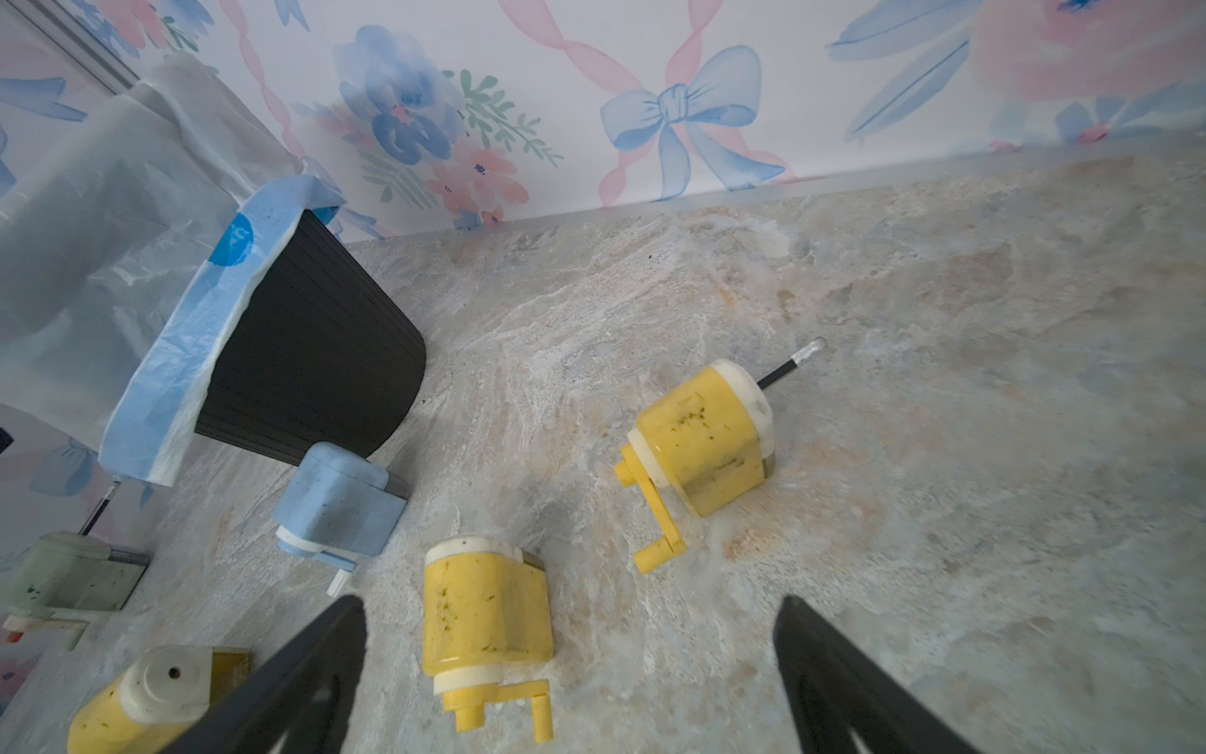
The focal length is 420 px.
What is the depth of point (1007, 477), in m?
0.222
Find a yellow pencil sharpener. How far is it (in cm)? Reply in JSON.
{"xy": [487, 624], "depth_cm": 21.8}
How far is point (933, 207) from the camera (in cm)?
31.2
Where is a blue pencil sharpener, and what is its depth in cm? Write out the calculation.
Position in the image: (341, 504)
Endpoints: (285, 490), (383, 547)
Span in the image = √((383 - 285)² + (547 - 490)²) = 113 px
True span ≈ 8.7 cm
Depth = focal length · true span / span in the image = 420 · 8.7 / 113 = 32.3 cm
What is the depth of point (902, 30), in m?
0.294
